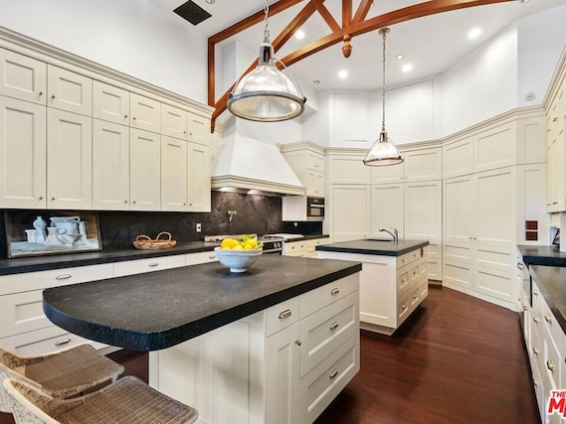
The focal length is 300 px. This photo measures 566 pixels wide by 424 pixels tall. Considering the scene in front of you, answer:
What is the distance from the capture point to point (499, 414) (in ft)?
6.34

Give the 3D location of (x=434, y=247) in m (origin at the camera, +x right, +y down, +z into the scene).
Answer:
(2.71, 0.64, 5.48)

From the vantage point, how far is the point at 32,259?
94.7 inches

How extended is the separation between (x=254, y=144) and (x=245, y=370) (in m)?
3.93

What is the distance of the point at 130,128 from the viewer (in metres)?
3.11

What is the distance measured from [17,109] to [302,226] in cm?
473

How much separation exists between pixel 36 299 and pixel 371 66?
558 centimetres

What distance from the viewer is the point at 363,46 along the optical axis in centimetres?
471

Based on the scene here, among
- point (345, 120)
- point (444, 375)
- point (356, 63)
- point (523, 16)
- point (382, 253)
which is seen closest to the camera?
point (444, 375)

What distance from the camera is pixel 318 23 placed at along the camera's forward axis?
4156mm

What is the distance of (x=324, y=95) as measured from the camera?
6.22m

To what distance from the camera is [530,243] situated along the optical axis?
4.02 metres

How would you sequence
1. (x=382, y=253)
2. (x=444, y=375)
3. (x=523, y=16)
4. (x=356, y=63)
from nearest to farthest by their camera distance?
1. (x=444, y=375)
2. (x=382, y=253)
3. (x=523, y=16)
4. (x=356, y=63)

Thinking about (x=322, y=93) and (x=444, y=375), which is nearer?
(x=444, y=375)

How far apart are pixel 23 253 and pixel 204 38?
3551mm

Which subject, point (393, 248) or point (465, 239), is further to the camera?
point (465, 239)

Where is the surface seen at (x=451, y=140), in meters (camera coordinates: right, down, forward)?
(2.90, -1.24, 5.27)

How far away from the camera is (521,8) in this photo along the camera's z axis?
3936 millimetres

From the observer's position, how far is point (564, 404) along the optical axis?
110cm

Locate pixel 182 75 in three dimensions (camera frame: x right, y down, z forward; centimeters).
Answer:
(-136, -184, 403)

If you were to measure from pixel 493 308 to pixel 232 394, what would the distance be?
420 centimetres

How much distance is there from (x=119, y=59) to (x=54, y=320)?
129 inches

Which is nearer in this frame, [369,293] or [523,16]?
[369,293]
